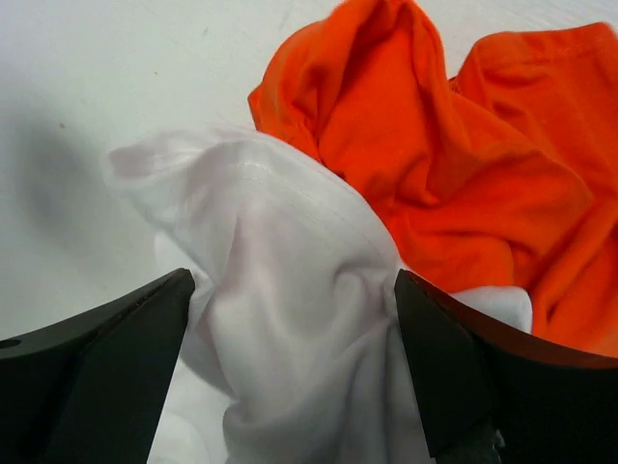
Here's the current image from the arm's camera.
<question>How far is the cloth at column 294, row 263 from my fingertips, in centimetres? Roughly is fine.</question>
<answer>Looks like 1 cm.</answer>
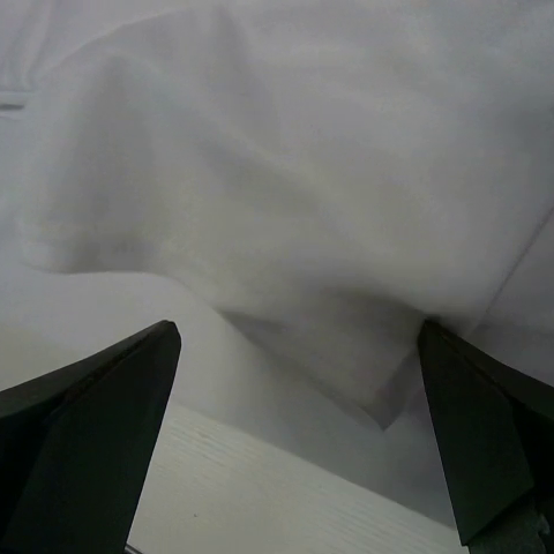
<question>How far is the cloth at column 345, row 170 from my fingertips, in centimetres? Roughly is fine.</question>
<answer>Looks like 6 cm.</answer>
